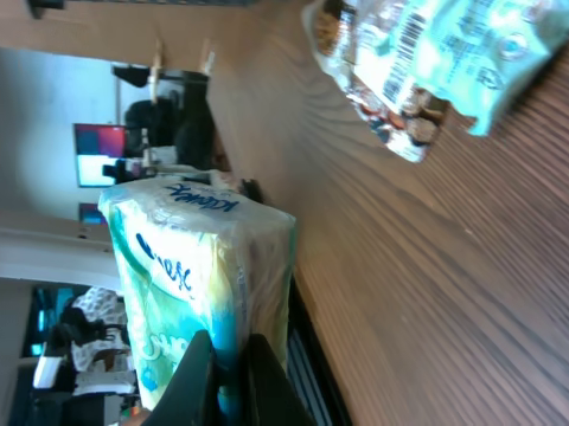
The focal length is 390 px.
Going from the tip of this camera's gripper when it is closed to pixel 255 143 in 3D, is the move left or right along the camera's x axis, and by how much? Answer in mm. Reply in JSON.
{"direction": "left", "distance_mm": 35}

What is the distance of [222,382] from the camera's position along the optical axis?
8.2cm

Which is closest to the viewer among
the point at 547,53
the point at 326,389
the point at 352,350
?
the point at 547,53

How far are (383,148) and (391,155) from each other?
0.038ft

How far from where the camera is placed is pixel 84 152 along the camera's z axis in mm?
3119

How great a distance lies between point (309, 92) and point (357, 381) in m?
0.284

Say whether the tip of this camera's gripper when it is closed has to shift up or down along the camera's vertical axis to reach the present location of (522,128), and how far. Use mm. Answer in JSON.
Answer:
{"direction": "up", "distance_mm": 76}

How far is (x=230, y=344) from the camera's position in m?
0.082

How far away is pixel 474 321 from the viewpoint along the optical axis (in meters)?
0.224

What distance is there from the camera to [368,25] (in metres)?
0.254

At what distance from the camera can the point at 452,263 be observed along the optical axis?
239 mm

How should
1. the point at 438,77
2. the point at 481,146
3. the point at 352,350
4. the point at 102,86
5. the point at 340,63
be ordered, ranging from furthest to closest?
the point at 102,86 > the point at 352,350 > the point at 340,63 > the point at 481,146 > the point at 438,77

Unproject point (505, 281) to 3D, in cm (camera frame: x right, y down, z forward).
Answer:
(11.2, 3.5, 20.8)

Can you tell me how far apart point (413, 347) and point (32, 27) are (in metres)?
0.872

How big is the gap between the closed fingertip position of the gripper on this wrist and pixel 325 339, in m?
0.297

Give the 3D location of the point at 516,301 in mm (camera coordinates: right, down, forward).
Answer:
(114, 44, 202)

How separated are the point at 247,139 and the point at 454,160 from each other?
1.366 feet

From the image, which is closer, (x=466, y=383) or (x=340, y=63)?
(x=466, y=383)

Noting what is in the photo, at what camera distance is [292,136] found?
1.494 feet

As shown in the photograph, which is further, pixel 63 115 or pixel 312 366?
pixel 63 115

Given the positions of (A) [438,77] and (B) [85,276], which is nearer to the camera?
(A) [438,77]

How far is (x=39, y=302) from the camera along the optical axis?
130.68 inches

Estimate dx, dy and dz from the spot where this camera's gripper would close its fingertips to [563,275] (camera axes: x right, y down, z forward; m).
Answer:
(0.133, -0.007, 0.088)

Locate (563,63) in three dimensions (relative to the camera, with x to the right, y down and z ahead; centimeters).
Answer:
(12.3, -6.7, 18.3)

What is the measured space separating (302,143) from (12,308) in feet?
12.628

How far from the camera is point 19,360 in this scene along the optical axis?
3112 mm

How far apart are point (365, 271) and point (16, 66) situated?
3658 millimetres
